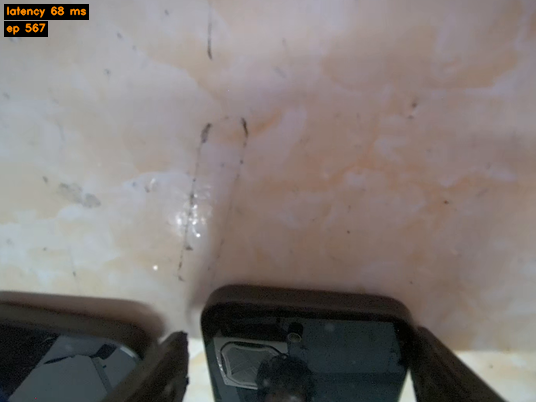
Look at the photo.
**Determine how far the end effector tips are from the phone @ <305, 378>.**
0.9 centimeters

